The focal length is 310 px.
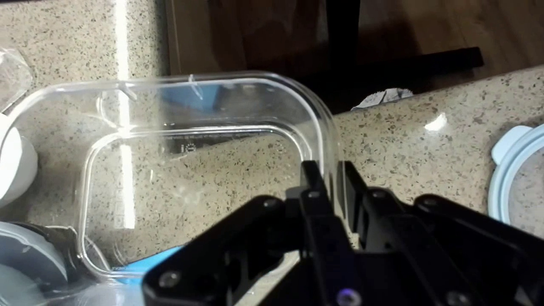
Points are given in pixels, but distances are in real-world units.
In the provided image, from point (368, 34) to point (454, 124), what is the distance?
1.049 metres

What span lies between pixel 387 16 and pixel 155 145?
118.5cm

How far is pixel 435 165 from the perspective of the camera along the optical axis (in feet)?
1.026

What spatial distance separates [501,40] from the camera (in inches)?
44.52

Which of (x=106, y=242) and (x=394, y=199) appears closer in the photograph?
(x=394, y=199)

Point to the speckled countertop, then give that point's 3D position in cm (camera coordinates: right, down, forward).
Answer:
[403,157], at (13.4, 0.4, 32.2)

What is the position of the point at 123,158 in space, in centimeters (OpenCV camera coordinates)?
(-18.2, 0.6, 37.6)

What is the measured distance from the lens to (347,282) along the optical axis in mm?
74

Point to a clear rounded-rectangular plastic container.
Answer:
(191, 182)

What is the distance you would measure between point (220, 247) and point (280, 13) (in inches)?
56.16

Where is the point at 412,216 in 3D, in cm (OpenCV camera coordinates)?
(4.7, 2.1, 10.6)

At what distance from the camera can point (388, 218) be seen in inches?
4.22

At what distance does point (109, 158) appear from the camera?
372 mm

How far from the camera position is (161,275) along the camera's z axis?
84 mm

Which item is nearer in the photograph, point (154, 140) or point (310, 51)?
point (154, 140)

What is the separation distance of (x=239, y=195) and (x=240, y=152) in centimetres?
5.0

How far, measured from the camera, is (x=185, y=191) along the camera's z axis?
363mm

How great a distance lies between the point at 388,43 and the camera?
1.219m
